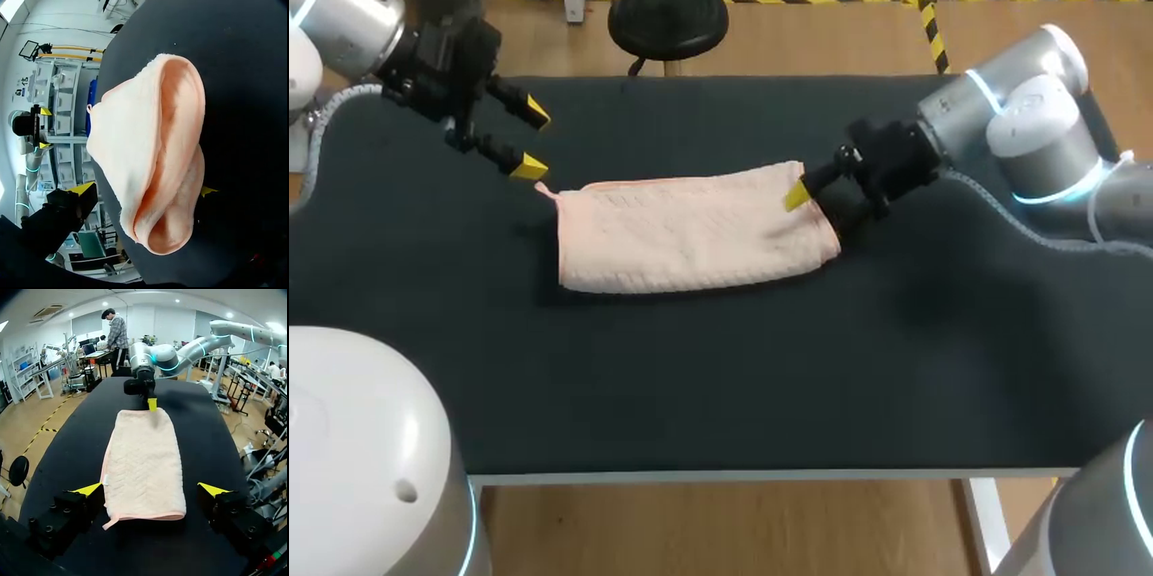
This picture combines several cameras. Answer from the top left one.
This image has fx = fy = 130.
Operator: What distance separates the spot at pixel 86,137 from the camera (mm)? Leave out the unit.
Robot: 1887
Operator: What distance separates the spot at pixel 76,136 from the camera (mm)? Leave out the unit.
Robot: 1777
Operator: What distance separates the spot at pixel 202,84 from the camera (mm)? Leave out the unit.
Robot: 82
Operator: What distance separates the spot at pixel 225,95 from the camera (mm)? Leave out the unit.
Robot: 74
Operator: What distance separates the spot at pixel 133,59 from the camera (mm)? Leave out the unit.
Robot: 202
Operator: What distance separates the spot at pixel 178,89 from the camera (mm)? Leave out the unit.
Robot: 87
